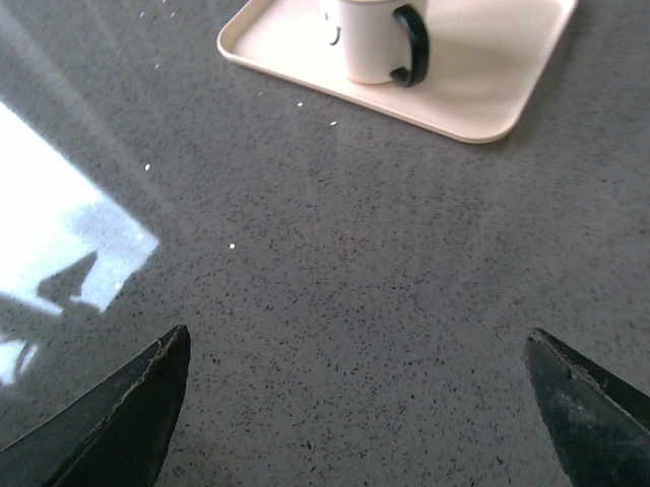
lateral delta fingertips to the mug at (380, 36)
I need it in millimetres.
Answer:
right 30 millimetres
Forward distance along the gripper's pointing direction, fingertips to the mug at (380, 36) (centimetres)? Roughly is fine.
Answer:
25 centimetres
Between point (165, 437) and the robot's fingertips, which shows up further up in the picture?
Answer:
the robot's fingertips
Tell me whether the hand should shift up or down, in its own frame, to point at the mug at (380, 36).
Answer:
up
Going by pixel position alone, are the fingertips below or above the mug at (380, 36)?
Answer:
below
